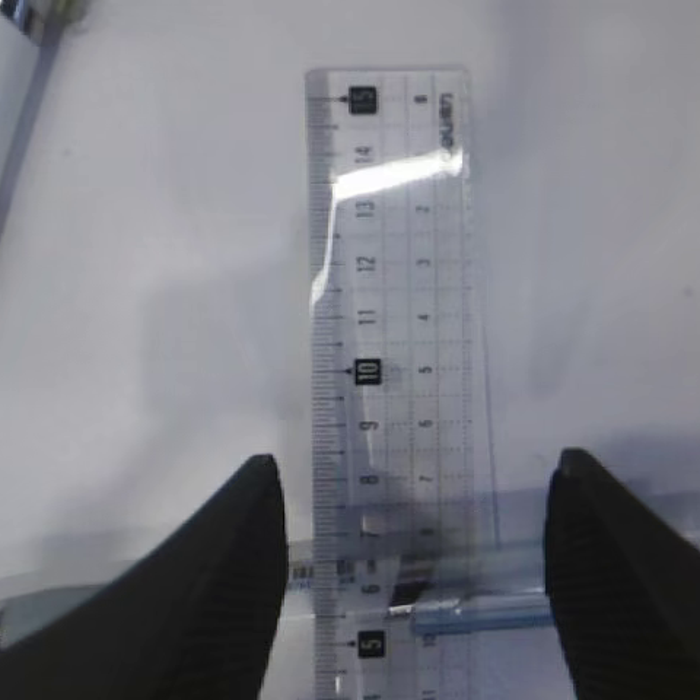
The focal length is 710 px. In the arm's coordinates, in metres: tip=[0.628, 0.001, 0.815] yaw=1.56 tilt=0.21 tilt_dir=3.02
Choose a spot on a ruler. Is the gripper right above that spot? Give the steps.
Ruler: pixel (390, 366)
Spot straight below the gripper: (407, 435)
Error right in the picture ≈ -0.003 m
Error up in the picture ≈ 0.013 m
Picture right, in the arm's axes = (cos(yaw), sin(yaw)) = (cos(1.56), sin(1.56)) = (0.011, 1.000)
Picture up, in the arm's axes = (-sin(yaw), cos(yaw)) = (-1.000, 0.011)
Move = error right × picture right + error up × picture up = -0.003 × (0.011, 1.000) + 0.013 × (-1.000, 0.011) = (-0.013, -0.003) m
Target = tip + move = (0.628, 0.001) + (-0.013, -0.003) = (0.615, -0.002) m
Length of the move = √((-0.013)² + (-0.003)²) = 0.013 m
Lined up (within 0.02 m)? 0.013 < 0.02, so yes
